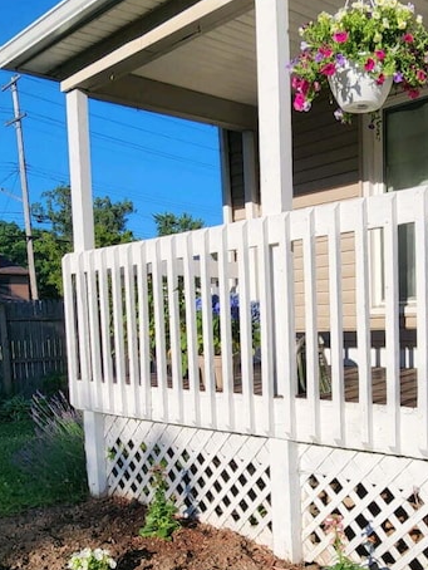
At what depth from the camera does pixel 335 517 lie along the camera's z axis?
338cm

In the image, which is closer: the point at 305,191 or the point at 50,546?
the point at 50,546

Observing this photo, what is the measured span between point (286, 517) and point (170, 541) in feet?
2.74

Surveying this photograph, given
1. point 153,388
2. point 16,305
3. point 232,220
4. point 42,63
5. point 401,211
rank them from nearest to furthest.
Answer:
point 401,211, point 153,388, point 42,63, point 232,220, point 16,305

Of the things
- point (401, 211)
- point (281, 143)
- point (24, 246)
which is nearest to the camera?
point (401, 211)

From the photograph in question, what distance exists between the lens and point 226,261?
145 inches

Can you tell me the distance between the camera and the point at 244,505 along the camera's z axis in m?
4.27

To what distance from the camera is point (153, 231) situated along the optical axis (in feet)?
139

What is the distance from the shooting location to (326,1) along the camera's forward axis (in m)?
4.65

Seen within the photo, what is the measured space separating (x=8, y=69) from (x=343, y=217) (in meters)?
3.67

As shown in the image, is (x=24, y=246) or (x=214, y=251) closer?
(x=214, y=251)

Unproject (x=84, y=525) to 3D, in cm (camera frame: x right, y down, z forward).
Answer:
(-86, 159, 440)

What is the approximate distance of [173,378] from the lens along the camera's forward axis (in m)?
4.09

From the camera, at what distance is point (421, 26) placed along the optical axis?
11.4 ft

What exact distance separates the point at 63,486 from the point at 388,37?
402 cm

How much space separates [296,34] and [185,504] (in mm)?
3500

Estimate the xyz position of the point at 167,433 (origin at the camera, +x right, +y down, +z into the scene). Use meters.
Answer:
(-0.31, 0.99, 4.44)

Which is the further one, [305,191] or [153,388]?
[305,191]

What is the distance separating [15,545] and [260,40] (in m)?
3.27

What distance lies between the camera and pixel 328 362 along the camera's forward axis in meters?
4.48

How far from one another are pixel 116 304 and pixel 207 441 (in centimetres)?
110

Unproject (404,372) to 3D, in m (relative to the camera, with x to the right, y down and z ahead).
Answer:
(1.34, 0.61, 4.62)

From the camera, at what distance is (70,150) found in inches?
207
